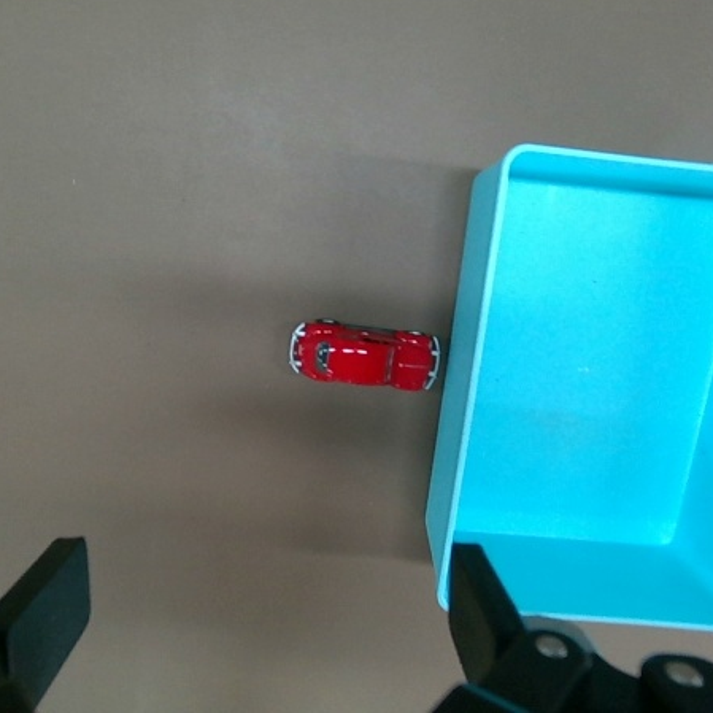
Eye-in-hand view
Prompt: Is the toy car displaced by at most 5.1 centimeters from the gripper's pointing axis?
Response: yes

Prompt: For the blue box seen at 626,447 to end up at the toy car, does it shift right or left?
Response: left

